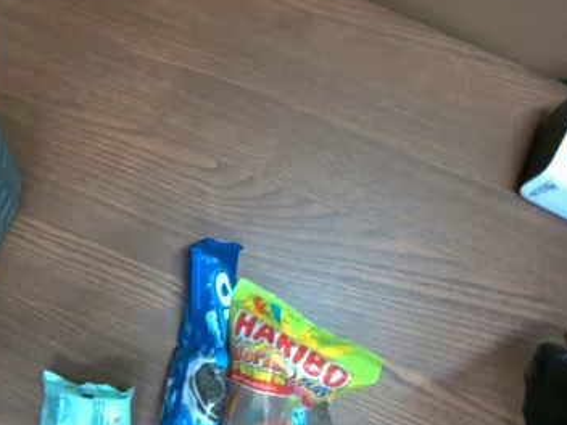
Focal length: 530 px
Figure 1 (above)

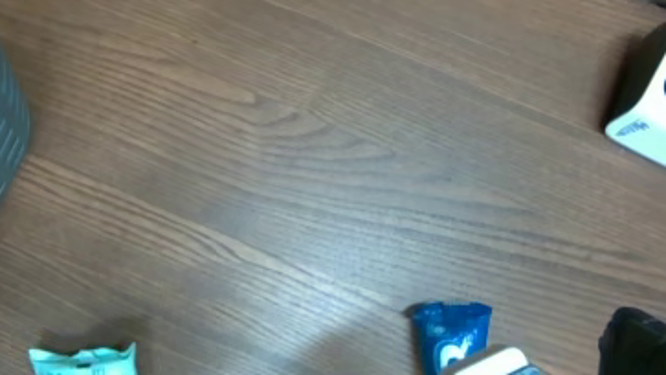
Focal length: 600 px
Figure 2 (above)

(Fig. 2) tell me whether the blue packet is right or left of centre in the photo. Right.
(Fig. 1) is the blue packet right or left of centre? Left.
